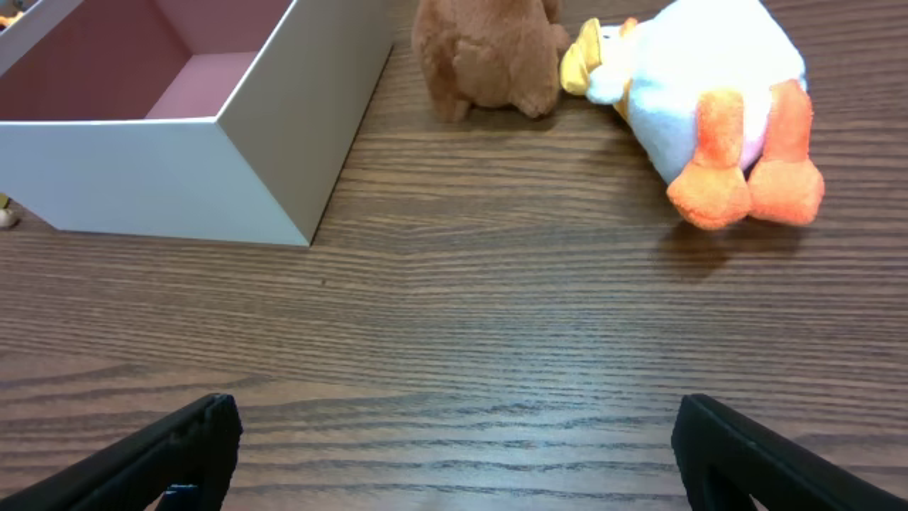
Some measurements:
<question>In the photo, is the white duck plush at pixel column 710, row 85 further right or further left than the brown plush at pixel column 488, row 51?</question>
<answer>right</answer>
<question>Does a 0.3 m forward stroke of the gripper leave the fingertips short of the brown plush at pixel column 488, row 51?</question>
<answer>no</answer>
